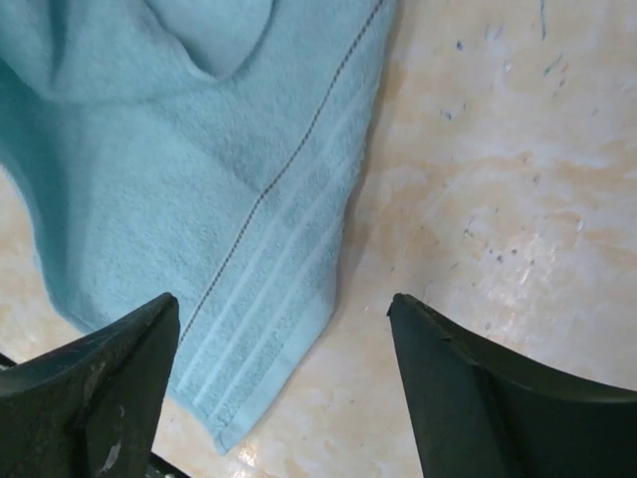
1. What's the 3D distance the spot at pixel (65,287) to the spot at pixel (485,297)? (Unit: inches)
~10.6 in.
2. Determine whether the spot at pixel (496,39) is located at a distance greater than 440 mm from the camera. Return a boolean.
False
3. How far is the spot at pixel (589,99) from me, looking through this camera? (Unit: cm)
~20.6 cm.
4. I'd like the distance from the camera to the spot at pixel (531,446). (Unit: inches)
~2.5 in.
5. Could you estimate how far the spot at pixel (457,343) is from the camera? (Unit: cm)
~9.9 cm.
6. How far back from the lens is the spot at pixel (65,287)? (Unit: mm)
~288 mm.
